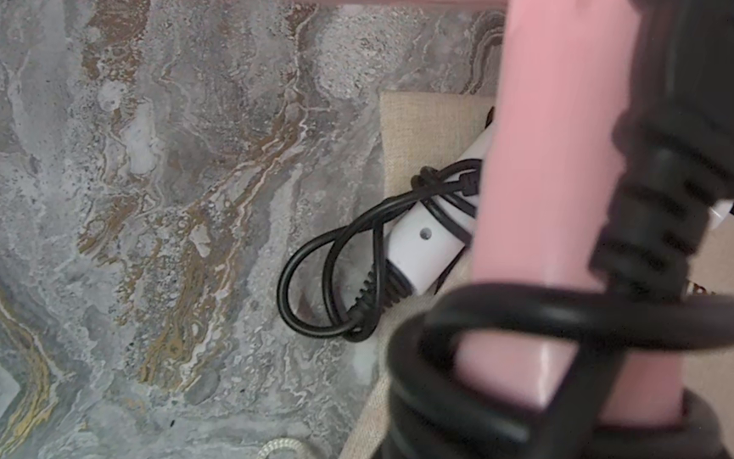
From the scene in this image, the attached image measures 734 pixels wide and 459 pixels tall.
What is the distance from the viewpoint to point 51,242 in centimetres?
32.7

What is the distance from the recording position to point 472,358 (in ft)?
0.248

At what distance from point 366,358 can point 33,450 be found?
0.132 metres

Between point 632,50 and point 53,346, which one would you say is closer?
point 632,50

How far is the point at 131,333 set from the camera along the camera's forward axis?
315 millimetres

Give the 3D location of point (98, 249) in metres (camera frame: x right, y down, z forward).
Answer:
(-0.120, 0.005, 0.326)

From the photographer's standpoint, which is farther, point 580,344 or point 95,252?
point 95,252

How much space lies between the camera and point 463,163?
29.1cm

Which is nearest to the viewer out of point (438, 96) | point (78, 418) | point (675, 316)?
point (675, 316)

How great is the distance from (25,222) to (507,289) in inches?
12.20

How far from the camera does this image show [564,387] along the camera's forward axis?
6.6 cm

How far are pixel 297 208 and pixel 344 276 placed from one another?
1.71 inches

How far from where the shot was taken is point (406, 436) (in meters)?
0.077

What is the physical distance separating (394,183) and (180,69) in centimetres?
13.4

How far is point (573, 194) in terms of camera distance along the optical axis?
0.236 ft

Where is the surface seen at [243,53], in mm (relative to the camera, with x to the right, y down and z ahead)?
(-69, -99, 362)

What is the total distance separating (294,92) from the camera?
35.5 centimetres
